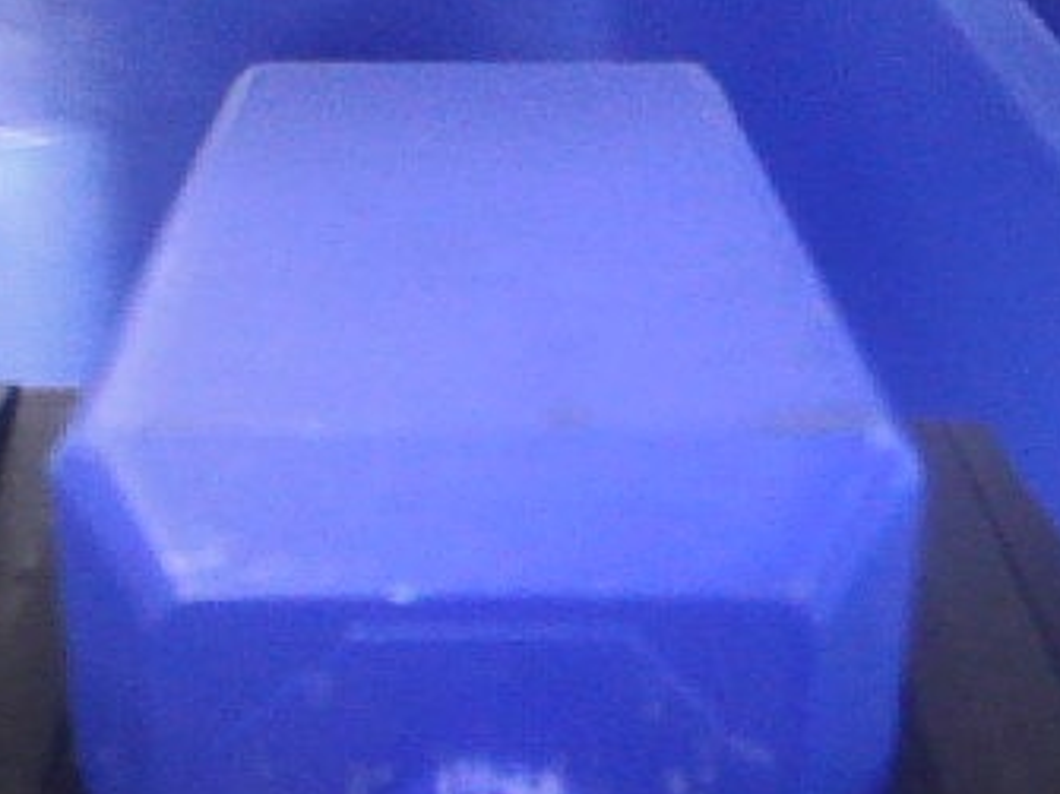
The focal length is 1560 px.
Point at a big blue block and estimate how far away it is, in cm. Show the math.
Pixel: (488, 469)
Endpoints: (64, 534), (912, 534)
Size in the image = 912 - 64 = 848 px
True size ~ 4.2 cm
Depth = focal length * true size / size in the image = 1560 * 4.2 / 848 = 7.7 cm
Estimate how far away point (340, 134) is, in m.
0.12
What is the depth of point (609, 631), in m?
0.07
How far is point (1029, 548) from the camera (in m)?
0.10
